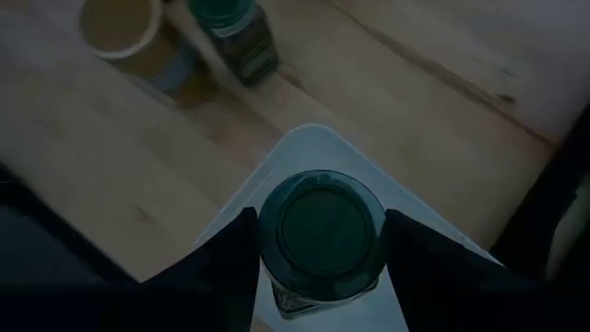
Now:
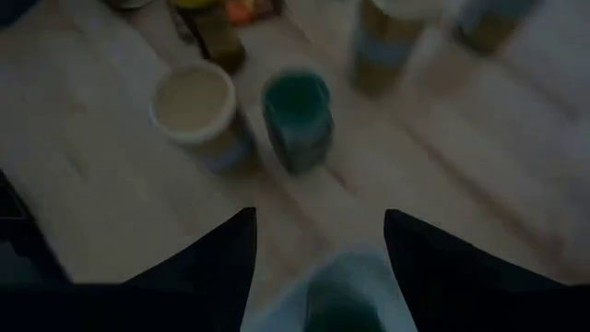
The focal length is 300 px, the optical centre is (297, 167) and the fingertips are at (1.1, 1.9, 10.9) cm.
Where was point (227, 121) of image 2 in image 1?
[155, 29]
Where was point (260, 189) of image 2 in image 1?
[225, 111]
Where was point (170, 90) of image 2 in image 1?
[90, 9]
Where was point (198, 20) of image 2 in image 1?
out of view
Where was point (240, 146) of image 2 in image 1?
[181, 60]
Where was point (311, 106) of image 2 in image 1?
[241, 4]
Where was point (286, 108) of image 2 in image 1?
[216, 12]
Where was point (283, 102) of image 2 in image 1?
[213, 8]
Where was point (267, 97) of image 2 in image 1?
[196, 7]
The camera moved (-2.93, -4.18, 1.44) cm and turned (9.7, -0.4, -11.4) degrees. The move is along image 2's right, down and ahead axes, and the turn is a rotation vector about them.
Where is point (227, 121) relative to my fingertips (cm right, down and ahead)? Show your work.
Same point in image 1: (155, 29)
Lens distortion: small
Corrected for the turn = (155, 29) rotated by (-9.7, 0.4, 11.4) degrees = (190, 64)
Parallax in y = 64 - 121 = -57 px
Pixels from centre = 64 - 167 = -103 px
Depth = (focal length * move down - pixels from centre * move ahead) / parallax = (300 * (-4.18) - (-103) * 1.44) / (-57) = (-1254 - (-148.32)) / (-57) = -1105.68 / (-57) = 19.4 cm
Right of the camera = (x - centre x) * depth / focal length = (227 - 297) * 19.4 / 300 = -4.5 cm
Down from the camera = (y - centre y) * depth / focal length = (121 - 167) * 19.4 / 300 = -3.0 cm
From the fingertips = (right, down, depth) - fingertips = (-4.5, -3.0, 19.4) - (1.1, 1.9, 10.9) = (-5.6, -4.9, 8.5) cm
Between the fingers? no
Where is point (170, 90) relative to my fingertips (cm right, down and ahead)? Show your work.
Same point in image 1: (90, 9)
Lens distortion: small
Corrected for the turn = (90, 9) rotated by (-9.7, 0.4, 11.4) degrees = (137, 36)
Parallax in y = 36 - 90 = -54 px
Pixels from centre = 36 - 167 = -131 px
Depth = (focal length * move down - pixels from centre * move ahead) / parallax = (300 * (-4.18) - (-131) * 1.44) / (-54) = (-1254 - (-188.64)) / (-54) = -1065.36 / (-54) = 19.7 cm
Right of the camera = (x - centre x) * depth / focal length = (170 - 297) * 19.7 / 300 = -8.3 cm
Down from the camera = (y - centre y) * depth / focal length = (90 - 167) * 19.7 / 300 = -5.1 cm
From the fingertips = (right, down, depth) - fingertips = (-8.3, -5.1, 19.7) - (1.1, 1.9, 10.9) = (-9.4, -7.0, 8.8) cm
Between the fingers? no
